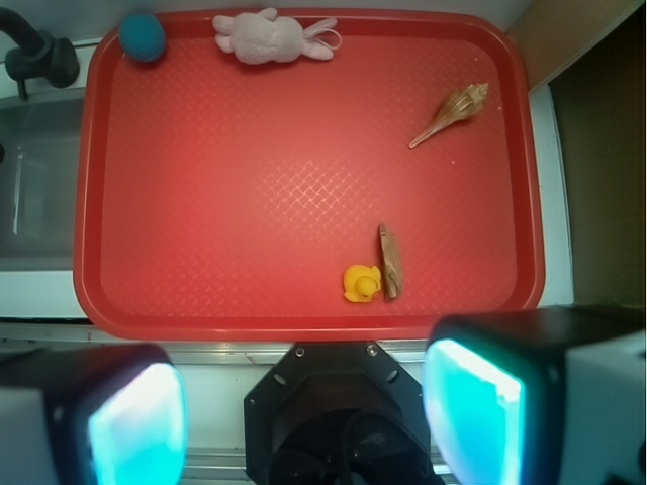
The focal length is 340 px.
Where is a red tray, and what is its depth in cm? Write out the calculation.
Pixel: (252, 201)
Endpoints: (78, 175), (536, 175)
Span in pixels = 536 - 78 = 458 px
Physical span: about 41.7 cm
Distance from the camera = focal length * physical span / span in pixels = 340 * 41.7 / 458 = 31.0 cm
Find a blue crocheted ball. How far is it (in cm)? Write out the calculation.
Pixel: (143, 36)
Endpoints: (119, 38), (165, 38)
Span in pixels = 165 - 119 = 46 px
Physical span: about 3.9 cm
Distance from the camera = focal length * physical span / span in pixels = 340 * 3.9 / 46 = 28.8 cm
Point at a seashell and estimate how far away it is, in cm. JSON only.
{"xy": [453, 113], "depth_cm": 28.9}
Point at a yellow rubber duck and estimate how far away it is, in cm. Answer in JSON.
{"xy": [361, 283], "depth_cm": 27.7}
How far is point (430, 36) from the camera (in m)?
0.315
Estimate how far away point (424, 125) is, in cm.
30.9
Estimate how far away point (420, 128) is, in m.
0.309
